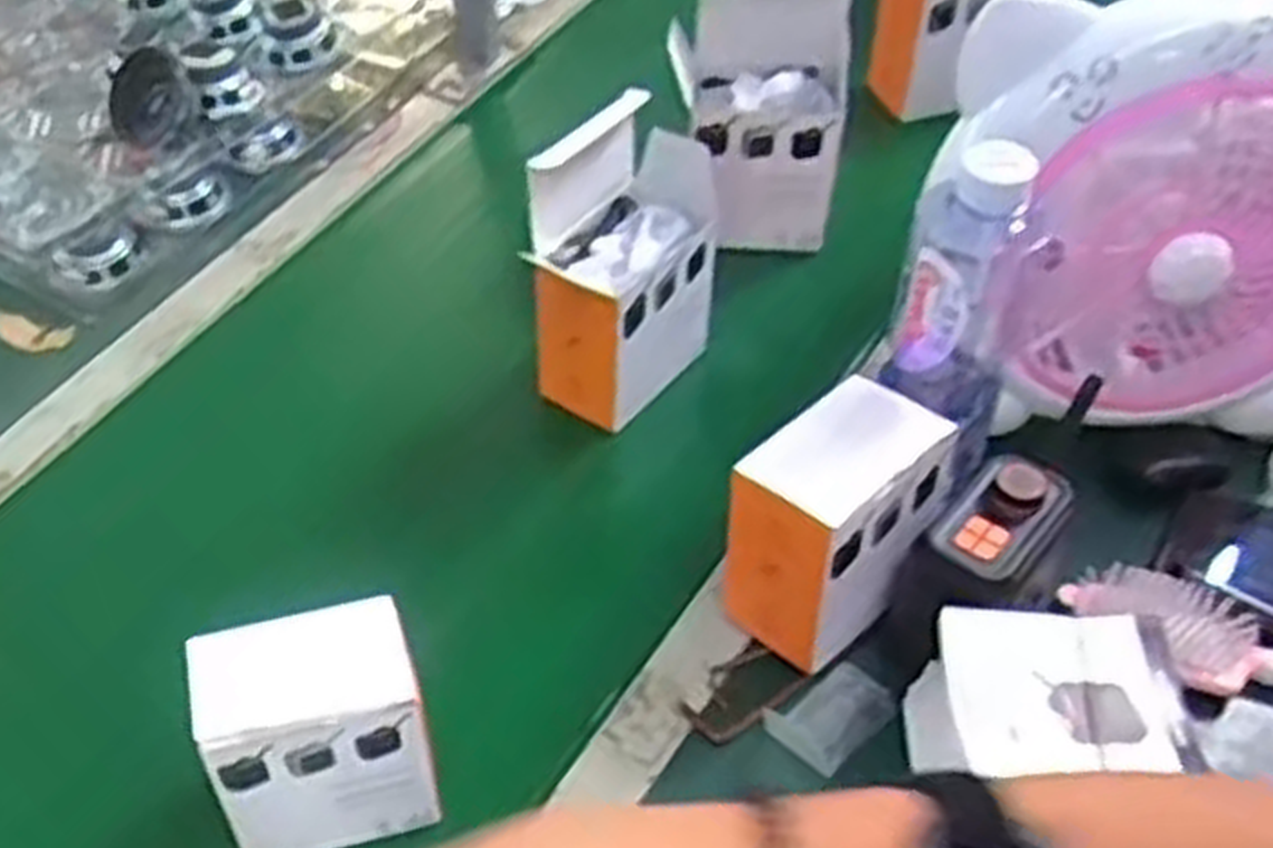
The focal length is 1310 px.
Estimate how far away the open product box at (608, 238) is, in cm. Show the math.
Edge pixels: (614, 100), (628, 426)
Actual span ≈ 20.0 cm
Span in the image = √((628 - 614)² + (426 - 100)²) = 326 px
Depth = focal length × actual span / span in the image = 1310 × 20.0 / 326 = 80.4 cm
